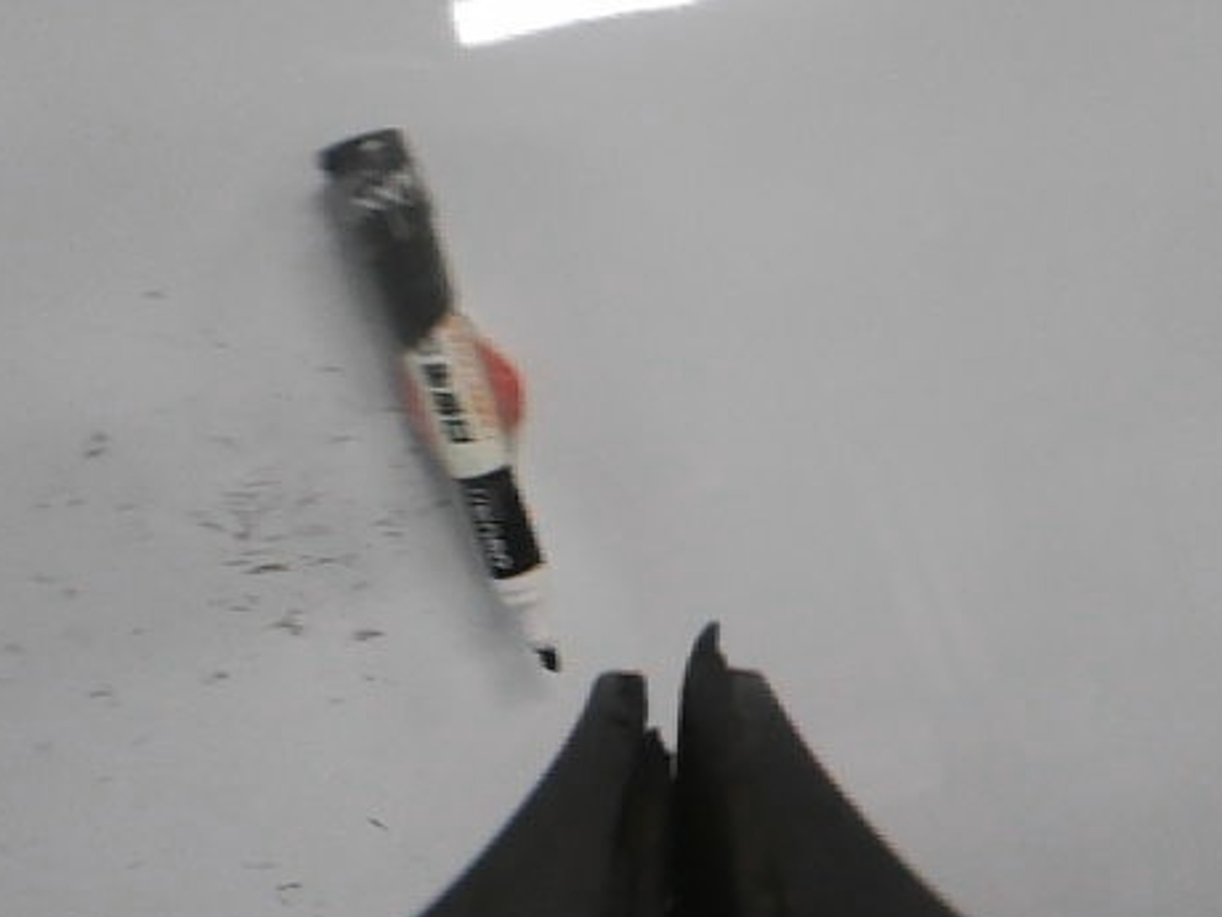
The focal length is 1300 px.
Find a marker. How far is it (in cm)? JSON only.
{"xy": [458, 381], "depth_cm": 31.6}
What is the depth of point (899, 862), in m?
0.088
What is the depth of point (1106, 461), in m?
0.383
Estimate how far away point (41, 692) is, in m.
0.341
